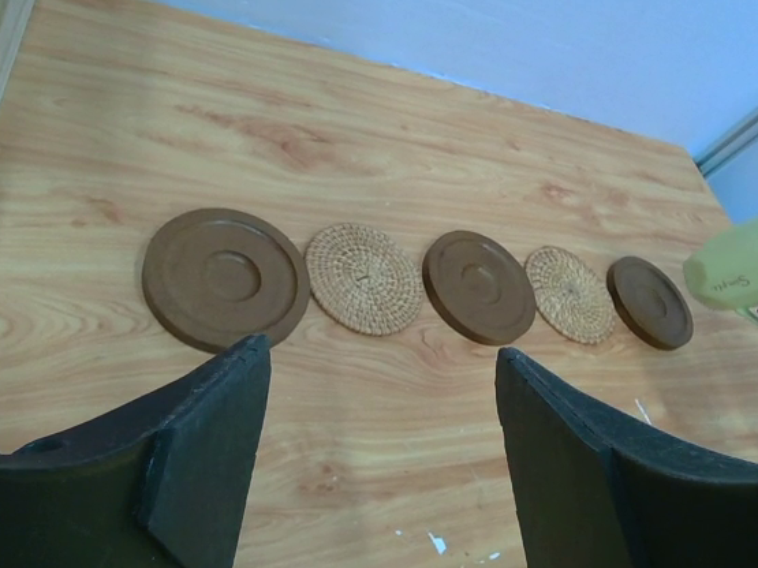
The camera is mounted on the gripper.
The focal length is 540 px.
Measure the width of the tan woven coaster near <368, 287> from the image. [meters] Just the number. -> 0.098
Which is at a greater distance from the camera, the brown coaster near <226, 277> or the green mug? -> green mug
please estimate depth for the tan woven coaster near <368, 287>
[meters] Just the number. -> 0.408
